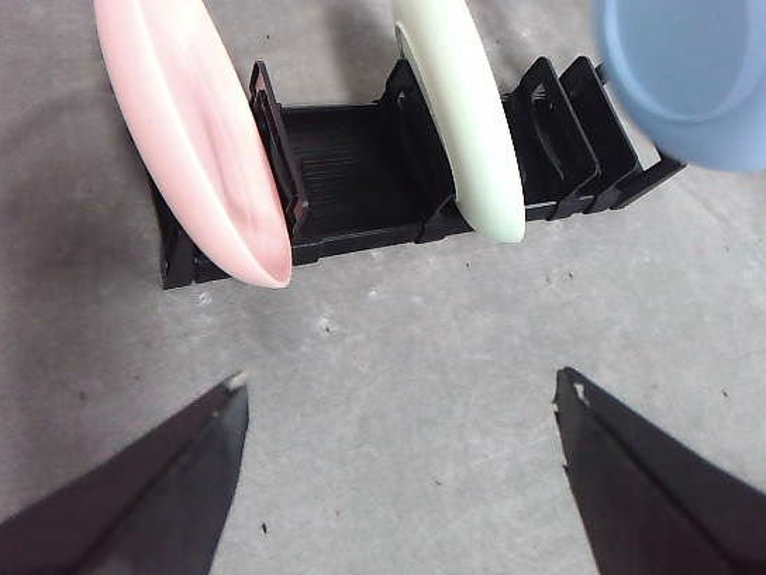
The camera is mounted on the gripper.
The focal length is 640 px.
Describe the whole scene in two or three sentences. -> A black rack sits on a mottled grey surface, with a pink dish and a pale green dish standing upright in it. Part of a light blue dish shows at the top right. Two dark gripper fingers reach in from the bottom corners.
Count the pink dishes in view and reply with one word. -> One
How far in the gripper's pointing direction does the rack at [366, 168] lie beyond the fingertips? Tell me briefly. -> Around 37.0 cm forward.
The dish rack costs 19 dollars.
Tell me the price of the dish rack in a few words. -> 19 dollars
Robot, how far are your fingertips from the blue plate at [717, 33]? Tell me briefly. -> Estimated at 33.7 cm.
Which way should the end effector shift to line up with the rack at [366, 168], left or right? Tell me briefly. -> left
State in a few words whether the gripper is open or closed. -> The gripper is open.
